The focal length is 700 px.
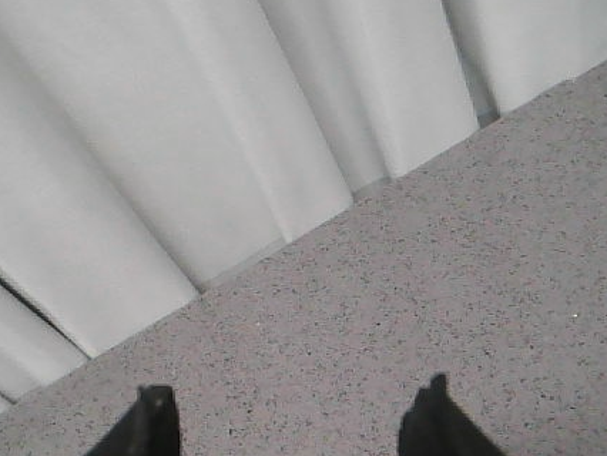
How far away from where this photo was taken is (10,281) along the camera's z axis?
0.50 meters

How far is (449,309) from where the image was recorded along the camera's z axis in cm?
51.9

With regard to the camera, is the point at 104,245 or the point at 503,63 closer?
the point at 104,245

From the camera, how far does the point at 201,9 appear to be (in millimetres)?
434

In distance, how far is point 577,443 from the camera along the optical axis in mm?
431

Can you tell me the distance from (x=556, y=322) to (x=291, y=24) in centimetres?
28.0

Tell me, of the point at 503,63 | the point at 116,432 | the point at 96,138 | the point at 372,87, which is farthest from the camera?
the point at 503,63

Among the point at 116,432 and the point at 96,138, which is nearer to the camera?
the point at 116,432

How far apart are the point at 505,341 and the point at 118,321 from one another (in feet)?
0.99

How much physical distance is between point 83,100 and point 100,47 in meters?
0.04

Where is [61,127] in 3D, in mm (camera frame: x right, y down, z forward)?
(-162, -67, 470)

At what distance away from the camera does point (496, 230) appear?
0.56 m

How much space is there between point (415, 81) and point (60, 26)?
0.27m

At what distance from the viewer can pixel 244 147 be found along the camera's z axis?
515 mm

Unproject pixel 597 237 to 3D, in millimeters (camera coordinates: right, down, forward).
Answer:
(217, 7, 524)

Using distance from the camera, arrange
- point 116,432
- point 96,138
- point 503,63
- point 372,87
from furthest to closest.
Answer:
1. point 503,63
2. point 372,87
3. point 96,138
4. point 116,432

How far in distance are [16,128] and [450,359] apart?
0.33m

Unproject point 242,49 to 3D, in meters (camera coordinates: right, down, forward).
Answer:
(-0.040, -0.118, 0.464)

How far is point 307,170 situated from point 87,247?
178mm

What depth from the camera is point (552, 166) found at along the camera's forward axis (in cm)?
58.1

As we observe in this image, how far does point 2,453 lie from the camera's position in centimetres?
55.2

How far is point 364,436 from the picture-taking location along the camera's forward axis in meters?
0.47

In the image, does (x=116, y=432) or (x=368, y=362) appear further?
(x=368, y=362)
